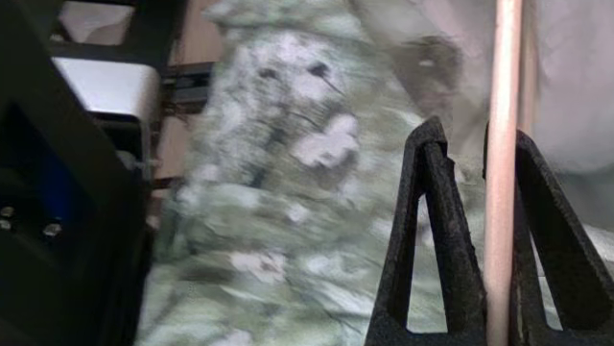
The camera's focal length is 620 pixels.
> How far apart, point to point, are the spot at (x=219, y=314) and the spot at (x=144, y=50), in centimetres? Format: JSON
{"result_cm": 28.2}
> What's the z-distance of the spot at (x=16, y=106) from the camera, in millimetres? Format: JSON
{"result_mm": 360}
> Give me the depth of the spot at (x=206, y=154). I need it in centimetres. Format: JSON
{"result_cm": 50.9}
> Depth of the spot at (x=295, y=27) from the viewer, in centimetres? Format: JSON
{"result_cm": 52.6}
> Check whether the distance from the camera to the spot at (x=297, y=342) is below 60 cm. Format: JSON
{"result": true}
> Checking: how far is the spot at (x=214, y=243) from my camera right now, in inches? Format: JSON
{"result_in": 17.8}
